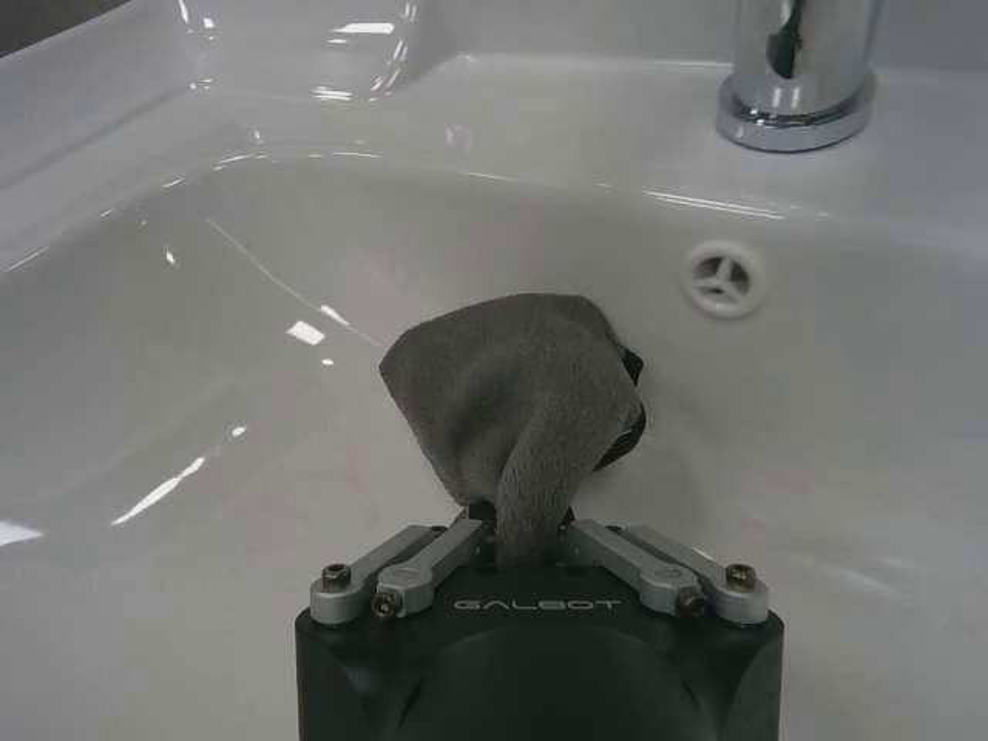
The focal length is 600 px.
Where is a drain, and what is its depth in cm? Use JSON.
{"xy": [721, 277], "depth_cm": 20.0}
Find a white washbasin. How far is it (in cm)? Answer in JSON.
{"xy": [221, 258], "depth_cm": 29.8}
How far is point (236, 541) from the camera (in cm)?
28.2
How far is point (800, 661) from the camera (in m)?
0.207
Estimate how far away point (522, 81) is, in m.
0.278
